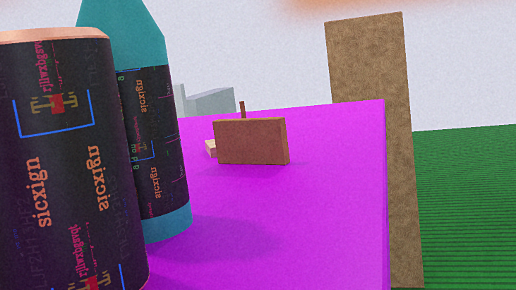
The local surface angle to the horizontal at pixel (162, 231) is 90°.
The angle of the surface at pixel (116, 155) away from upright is 0°.
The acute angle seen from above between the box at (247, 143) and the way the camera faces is 56°.
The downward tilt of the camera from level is 11°.
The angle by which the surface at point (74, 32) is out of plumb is 43°.
